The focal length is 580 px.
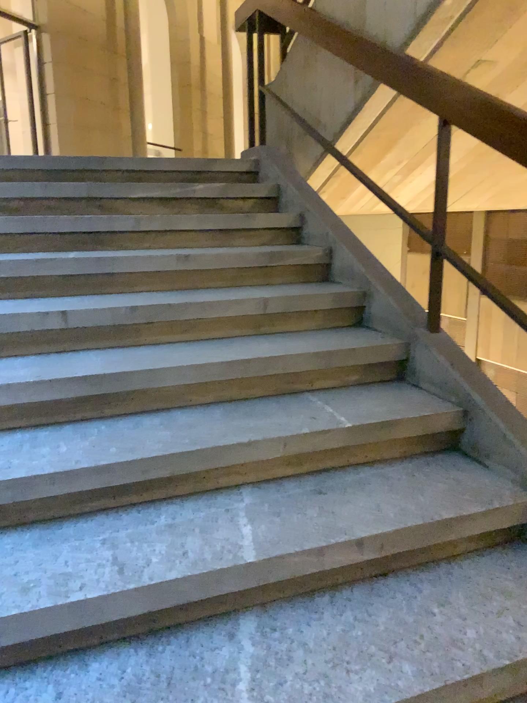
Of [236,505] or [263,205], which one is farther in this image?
[263,205]

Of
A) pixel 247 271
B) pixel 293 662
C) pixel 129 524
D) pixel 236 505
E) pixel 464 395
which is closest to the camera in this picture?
pixel 293 662

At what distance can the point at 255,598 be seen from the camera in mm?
1390

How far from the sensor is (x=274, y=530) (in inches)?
56.4

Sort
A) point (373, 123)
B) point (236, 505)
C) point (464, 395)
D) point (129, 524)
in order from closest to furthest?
point (129, 524) → point (236, 505) → point (464, 395) → point (373, 123)

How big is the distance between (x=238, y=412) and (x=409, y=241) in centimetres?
103

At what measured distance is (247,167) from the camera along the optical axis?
329cm

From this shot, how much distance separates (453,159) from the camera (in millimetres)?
3502

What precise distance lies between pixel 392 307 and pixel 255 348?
0.58 m

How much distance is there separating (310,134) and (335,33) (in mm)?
509

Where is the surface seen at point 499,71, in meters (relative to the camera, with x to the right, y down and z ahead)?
(1.07, -1.23, 2.63)

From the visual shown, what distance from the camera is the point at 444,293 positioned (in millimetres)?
2035

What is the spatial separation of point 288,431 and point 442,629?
2.08 ft

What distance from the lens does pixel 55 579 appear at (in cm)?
125

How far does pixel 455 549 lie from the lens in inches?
62.2

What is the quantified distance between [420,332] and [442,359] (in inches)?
6.2

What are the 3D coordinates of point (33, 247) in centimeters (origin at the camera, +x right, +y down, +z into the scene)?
(-94, -40, 239)

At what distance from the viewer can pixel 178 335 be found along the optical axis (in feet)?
7.08

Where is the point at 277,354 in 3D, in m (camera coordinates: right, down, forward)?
(0.05, 0.04, 1.98)

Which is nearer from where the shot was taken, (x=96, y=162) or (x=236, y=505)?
(x=236, y=505)

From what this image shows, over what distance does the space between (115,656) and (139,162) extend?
8.01ft

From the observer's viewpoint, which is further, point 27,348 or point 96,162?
point 96,162

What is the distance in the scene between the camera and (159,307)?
2.16 metres
